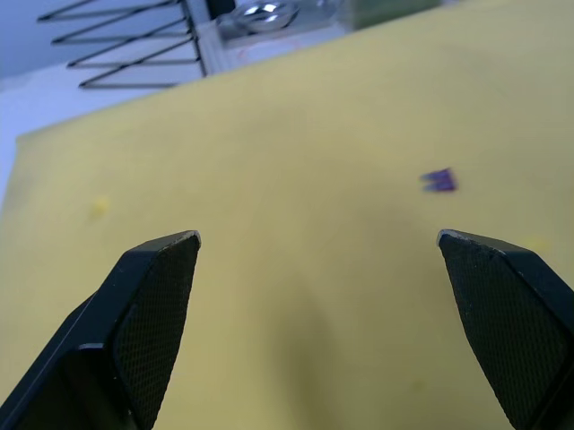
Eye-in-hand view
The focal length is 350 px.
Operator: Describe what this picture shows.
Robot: A gripper's two dark fingers are open above a yellow surface with a small purple object on it, and a black wire rack and some other items sit beyond its far edge.
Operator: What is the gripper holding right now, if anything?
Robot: Nothing
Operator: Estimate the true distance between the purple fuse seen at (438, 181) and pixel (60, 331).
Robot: approx. 225 millimeters
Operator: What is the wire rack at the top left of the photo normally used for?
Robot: Holding or organizing items
